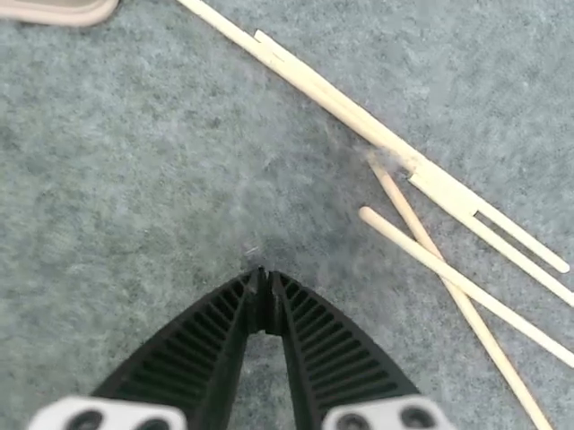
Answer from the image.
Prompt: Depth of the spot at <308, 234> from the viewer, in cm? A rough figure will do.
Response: 17

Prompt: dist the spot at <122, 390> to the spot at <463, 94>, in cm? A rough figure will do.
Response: 21

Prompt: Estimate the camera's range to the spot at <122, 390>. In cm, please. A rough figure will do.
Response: 8

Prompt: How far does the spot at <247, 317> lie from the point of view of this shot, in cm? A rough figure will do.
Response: 12

